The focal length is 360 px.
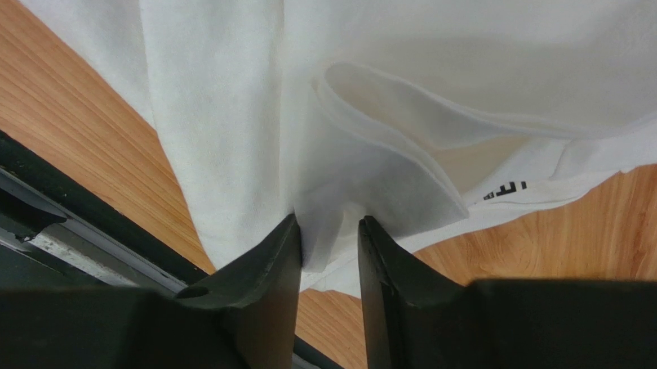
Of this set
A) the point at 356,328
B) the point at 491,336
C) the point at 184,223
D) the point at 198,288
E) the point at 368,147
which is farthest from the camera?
the point at 356,328

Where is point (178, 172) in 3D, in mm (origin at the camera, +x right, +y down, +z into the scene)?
(-62, -5, 150)

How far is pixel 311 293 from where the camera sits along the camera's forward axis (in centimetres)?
25.0

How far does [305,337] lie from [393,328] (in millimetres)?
254

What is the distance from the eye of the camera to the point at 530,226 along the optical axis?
0.748 ft

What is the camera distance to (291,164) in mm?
145

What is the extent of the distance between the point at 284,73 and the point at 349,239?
0.236 ft

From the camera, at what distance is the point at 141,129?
0.486 ft

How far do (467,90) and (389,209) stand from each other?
62 millimetres

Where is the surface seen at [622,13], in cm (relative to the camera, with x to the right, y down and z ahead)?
(11.3, -6.6, 13.7)

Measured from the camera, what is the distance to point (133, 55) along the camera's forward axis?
0.398ft

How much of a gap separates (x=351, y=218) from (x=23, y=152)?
0.516 feet

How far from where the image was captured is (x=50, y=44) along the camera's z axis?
12.2 centimetres

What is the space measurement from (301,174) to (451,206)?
59 mm

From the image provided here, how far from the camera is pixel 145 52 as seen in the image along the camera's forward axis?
12.0 cm

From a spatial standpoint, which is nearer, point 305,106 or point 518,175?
point 305,106

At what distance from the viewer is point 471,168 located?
15.7 centimetres

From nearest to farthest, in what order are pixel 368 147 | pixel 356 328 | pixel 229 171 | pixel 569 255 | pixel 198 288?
1. pixel 198 288
2. pixel 368 147
3. pixel 229 171
4. pixel 569 255
5. pixel 356 328

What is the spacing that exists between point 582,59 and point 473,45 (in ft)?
0.163

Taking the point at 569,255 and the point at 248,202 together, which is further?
the point at 569,255

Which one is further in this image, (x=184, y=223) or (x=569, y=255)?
(x=569, y=255)

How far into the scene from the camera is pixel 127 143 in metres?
0.152

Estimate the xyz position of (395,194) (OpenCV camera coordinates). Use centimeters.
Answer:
(2.5, 0.4, 13.8)
